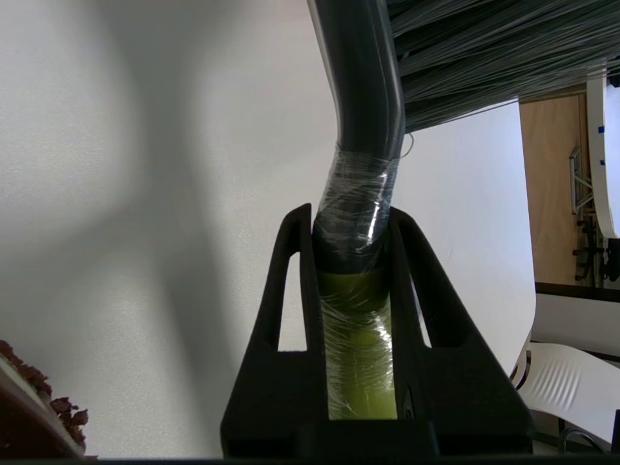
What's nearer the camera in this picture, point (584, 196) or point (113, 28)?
point (113, 28)
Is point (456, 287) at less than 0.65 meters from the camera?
yes
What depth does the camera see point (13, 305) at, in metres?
0.107 meters
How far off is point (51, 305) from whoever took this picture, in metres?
0.113 meters
